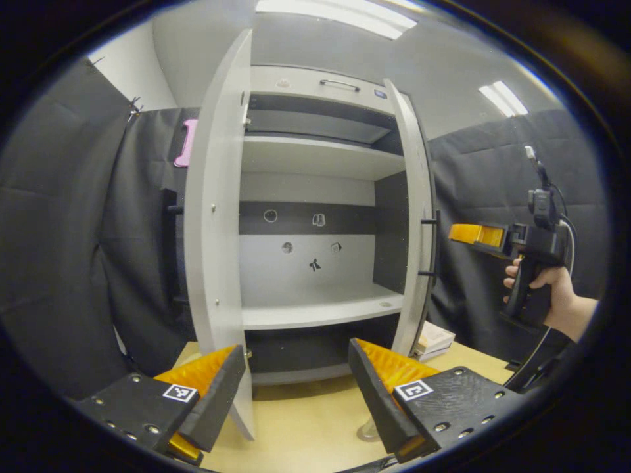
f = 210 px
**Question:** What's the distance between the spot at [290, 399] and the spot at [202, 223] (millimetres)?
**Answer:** About 645 millimetres.

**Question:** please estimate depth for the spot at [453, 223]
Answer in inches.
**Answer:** About 41.9 inches.

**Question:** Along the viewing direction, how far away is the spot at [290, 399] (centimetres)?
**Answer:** About 44.7 centimetres.

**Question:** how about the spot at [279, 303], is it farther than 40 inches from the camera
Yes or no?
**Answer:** No.

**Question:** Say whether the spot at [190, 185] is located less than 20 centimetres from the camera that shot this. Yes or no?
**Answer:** Yes.

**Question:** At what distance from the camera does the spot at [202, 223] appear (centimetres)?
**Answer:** About 13.9 centimetres.

